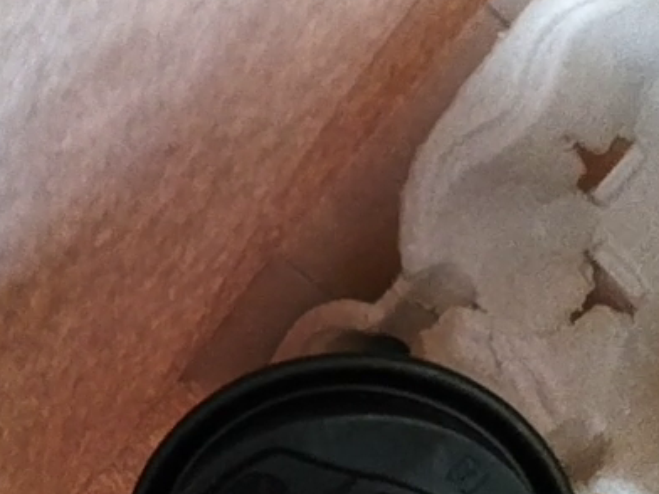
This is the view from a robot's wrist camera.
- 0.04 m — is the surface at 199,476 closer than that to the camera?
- nope
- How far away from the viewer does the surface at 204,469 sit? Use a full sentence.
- The estimated depth of the surface at 204,469 from the camera is 0.077 m.
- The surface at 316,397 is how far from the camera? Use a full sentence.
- The range from the camera to the surface at 316,397 is 0.083 m.
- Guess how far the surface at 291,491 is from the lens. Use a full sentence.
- The depth of the surface at 291,491 is 0.076 m.
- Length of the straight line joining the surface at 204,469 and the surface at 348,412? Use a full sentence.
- The direct distance between the surface at 204,469 and the surface at 348,412 works out to 0.022 m.
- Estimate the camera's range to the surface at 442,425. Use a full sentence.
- The surface at 442,425 appears at a camera distance of 0.078 m.
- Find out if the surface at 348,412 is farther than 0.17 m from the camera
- nope
